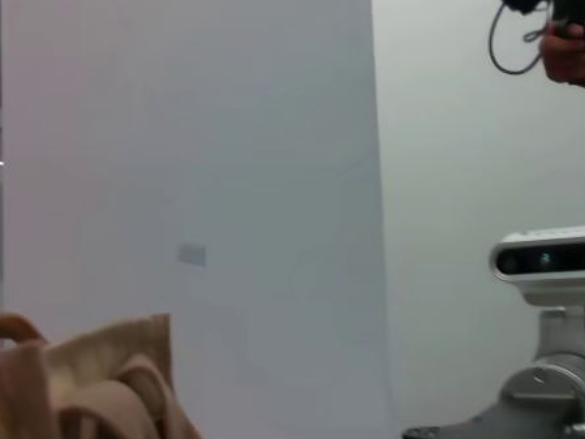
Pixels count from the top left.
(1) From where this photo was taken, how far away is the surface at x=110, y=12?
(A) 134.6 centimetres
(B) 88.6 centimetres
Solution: B
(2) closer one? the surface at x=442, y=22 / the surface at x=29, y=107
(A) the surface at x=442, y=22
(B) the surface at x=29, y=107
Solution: B
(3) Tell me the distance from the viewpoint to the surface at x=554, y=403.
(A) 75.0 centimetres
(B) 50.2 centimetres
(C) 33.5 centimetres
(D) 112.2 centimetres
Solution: B
